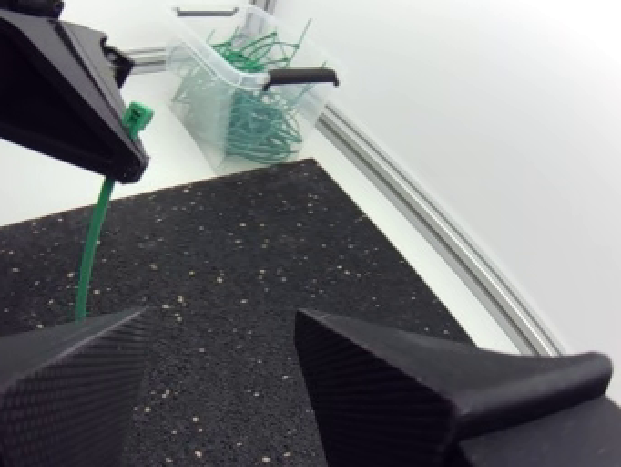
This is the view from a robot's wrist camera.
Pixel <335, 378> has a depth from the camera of 10 centimeters.
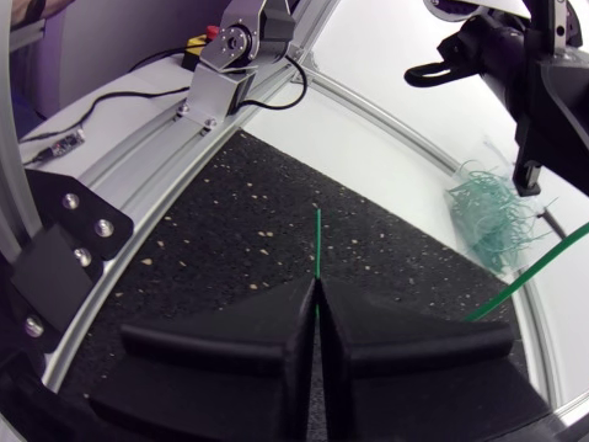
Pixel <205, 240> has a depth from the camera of 24 centimeters.
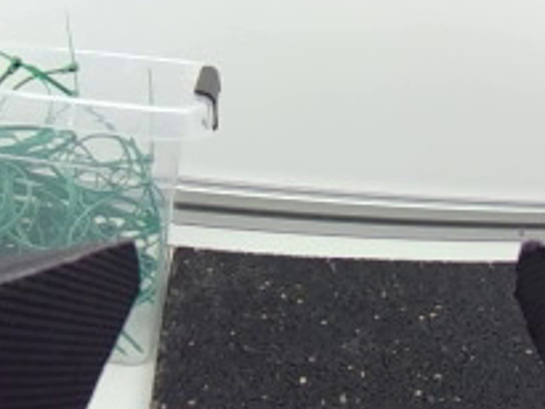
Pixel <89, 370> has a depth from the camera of 9 centimeters.
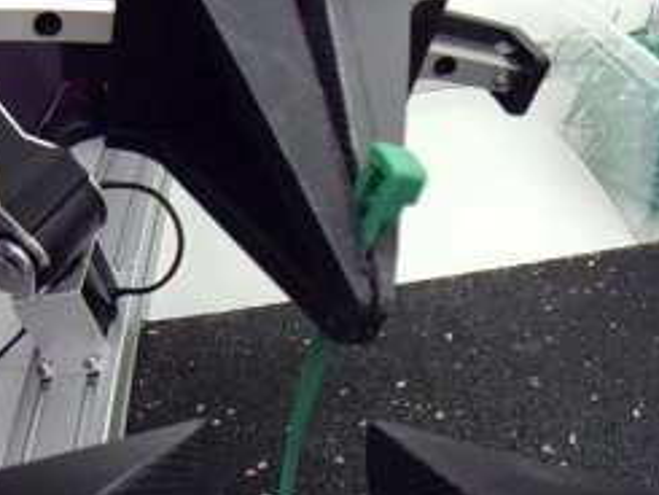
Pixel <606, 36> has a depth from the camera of 44 centimeters.
